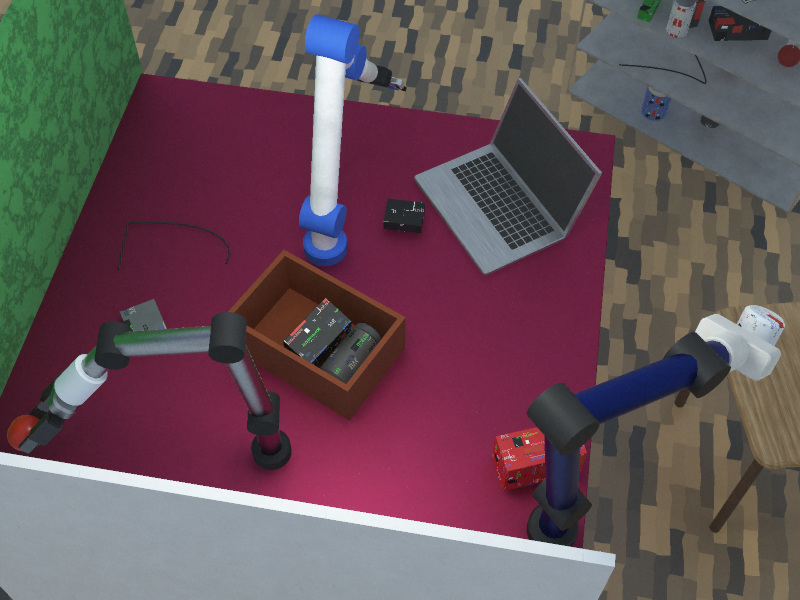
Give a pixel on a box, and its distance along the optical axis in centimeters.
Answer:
[318,333], 205.4 centimeters

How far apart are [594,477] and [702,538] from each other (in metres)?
0.323

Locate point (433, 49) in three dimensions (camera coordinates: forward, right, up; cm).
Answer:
(384.4, 12.2, 91.5)

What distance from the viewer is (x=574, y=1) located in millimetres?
3994

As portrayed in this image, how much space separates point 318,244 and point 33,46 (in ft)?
2.256

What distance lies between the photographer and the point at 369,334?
211.9 centimetres

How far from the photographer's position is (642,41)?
356.4cm

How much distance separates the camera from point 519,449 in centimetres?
195.3

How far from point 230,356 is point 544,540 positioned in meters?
0.679

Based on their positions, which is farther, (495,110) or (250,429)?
(495,110)

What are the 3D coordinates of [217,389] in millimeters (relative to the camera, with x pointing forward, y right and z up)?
(2123, -368, -180)

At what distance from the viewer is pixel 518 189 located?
2401 millimetres

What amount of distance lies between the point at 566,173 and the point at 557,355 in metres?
0.403

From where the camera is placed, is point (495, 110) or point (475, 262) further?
point (495, 110)

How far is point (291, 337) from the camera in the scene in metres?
2.048

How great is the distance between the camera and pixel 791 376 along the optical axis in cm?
256.4

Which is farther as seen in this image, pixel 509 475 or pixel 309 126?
pixel 309 126

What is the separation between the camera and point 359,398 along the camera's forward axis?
2071 mm
